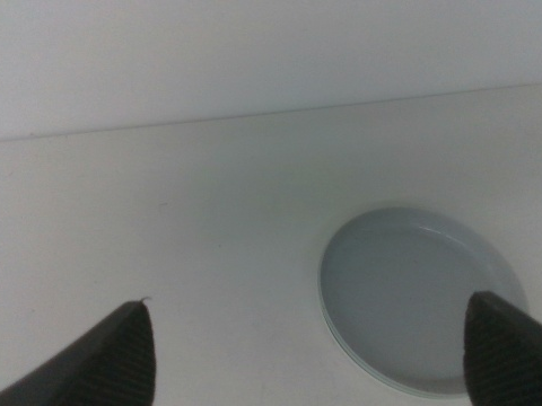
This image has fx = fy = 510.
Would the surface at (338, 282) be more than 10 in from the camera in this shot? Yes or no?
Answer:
Yes
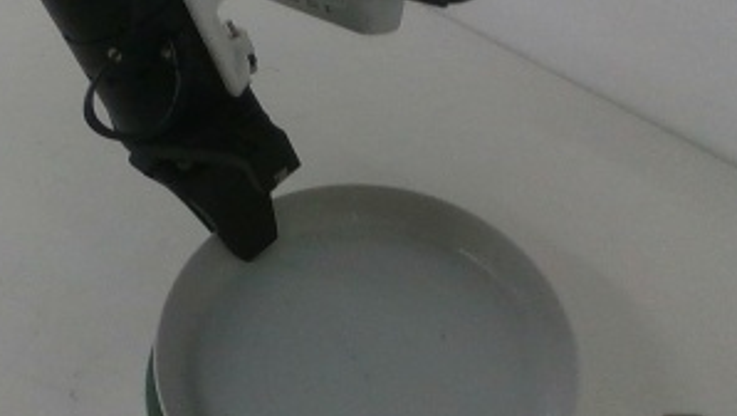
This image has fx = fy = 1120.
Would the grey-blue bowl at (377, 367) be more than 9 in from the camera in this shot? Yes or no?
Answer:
Yes
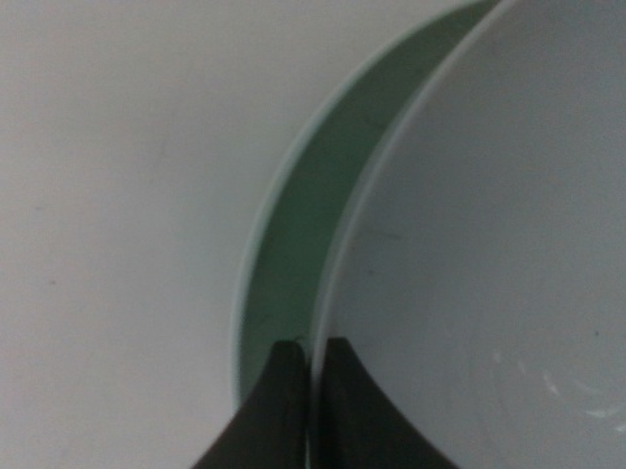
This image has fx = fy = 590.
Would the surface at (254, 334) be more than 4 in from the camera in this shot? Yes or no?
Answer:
Yes
